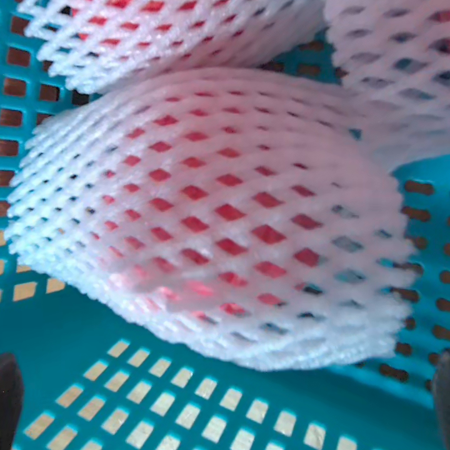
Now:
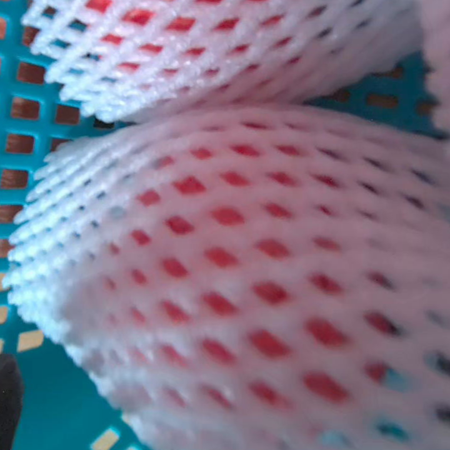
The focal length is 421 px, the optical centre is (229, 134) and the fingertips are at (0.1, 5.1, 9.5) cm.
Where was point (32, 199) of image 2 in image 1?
[25, 164]
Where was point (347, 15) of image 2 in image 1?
out of view
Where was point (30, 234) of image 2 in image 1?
[28, 189]
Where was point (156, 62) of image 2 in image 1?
[134, 36]
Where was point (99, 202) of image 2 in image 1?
[93, 147]
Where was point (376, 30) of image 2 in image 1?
[297, 9]
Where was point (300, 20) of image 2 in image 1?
[242, 2]
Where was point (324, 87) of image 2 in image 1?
[262, 55]
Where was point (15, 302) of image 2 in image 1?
[16, 250]
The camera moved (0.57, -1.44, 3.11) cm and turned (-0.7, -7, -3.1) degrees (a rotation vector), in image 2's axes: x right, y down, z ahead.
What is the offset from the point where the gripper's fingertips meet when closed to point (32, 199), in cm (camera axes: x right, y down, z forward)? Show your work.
Same point in image 1: (25, 164)
Lens distortion: small
Without the rotation = (25, 164) rotated by (0.7, 7, 3.1) degrees = (84, 148)
Shift in x = 84 - 32 = 52 px
Pixels from centre = 84 - 229 = -145 px
Depth = (focal length * move right - pixels from centre * move ahead) / shift = (421 * 0.57 - (-145) * 3.11) / 52 = (239.97 - (-450.95)) / 52 = 690.92 / 52 = 13.3 cm
Right of the camera ≈ -6.2 cm
Down from the camera ≈ 1.9 cm
From the fingertips = (right, down, depth) - fingertips = (-6.2, 1.9, 13.3) - (0.1, 5.1, 9.5) = (-6.3, -3.2, 3.8) cm
Is that point where the fingertips would close? no
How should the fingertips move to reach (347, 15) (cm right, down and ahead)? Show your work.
Same point in image 1: out of view, so can't triangulate
Estimated depth ≈ 9.4 cm
Right of the camera ≈ 2.7 cm
Down from the camera ≈ -2.5 cm
From the fingertips = (right, down, depth) - fingertips = (2.7, -2.5, 9.4) - (0.1, 5.1, 9.5) = (2.6, -7.6, -0.1) cm
Is that point where the fingertips would close? no
